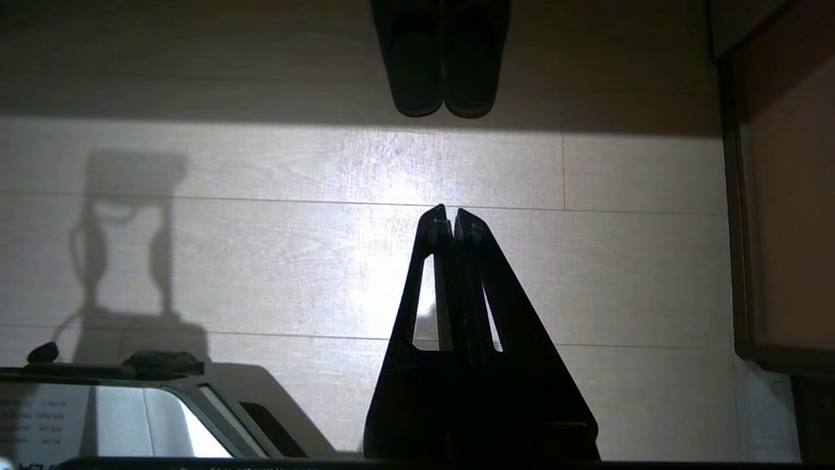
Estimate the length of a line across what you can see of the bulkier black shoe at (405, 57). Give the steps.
True size ≈ 9.0 cm
Opposite edges: (383, 58), (441, 56)
Apparent size = sqrt((441 - 383)^2 + (58 - 56)^2) = 58 px
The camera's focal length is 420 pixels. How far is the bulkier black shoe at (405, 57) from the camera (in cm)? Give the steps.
Distance from the camera = focal length * true size / apparent size = 420 * 9.0 / 58 = 65.2 cm
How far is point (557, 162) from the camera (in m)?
0.641
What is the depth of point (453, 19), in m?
0.631
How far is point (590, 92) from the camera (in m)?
0.660
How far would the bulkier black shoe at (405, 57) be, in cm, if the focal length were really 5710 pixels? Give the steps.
Distance from the camera = focal length * true size / apparent size = 5710 * 9.0 / 58 = 886.0 cm
